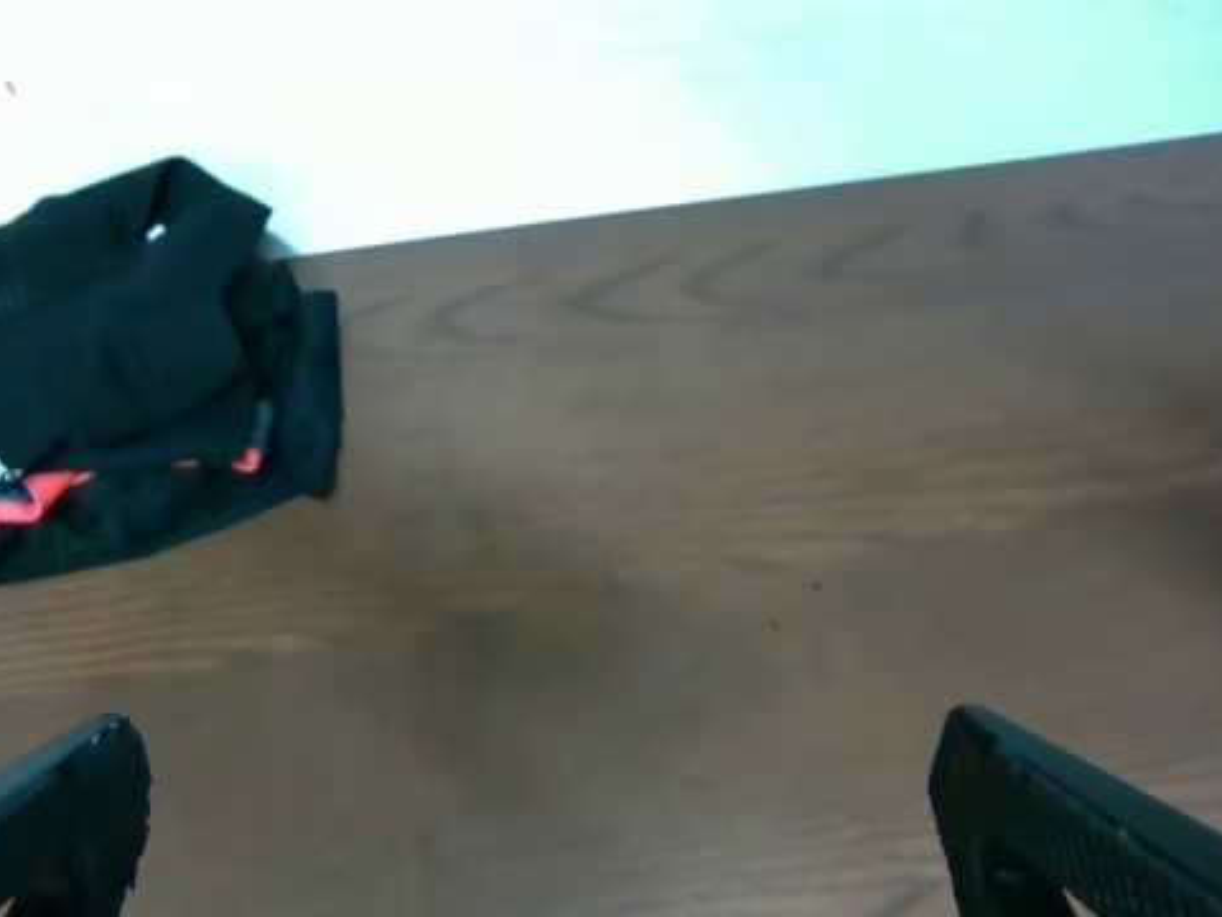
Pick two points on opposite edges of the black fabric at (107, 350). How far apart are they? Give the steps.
Physical size ≈ 22.7 cm
Endpoints: (58, 198), (171, 544)
Size in pixels = √((171 − 58)² + (544 − 198)²) = 364 px
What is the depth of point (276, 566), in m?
0.512
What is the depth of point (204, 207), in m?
0.496
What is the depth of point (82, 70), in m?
0.538
